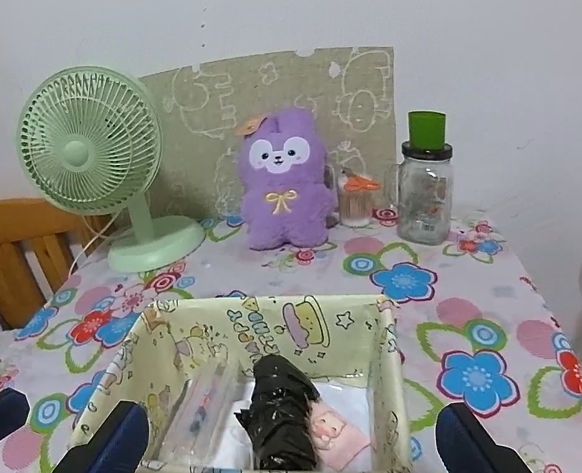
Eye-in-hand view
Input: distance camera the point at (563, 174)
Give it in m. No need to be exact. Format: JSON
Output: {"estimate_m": 0.59}
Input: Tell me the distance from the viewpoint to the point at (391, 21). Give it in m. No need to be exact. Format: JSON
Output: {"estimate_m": 0.53}
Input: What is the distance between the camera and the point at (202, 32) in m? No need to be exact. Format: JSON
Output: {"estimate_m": 0.57}
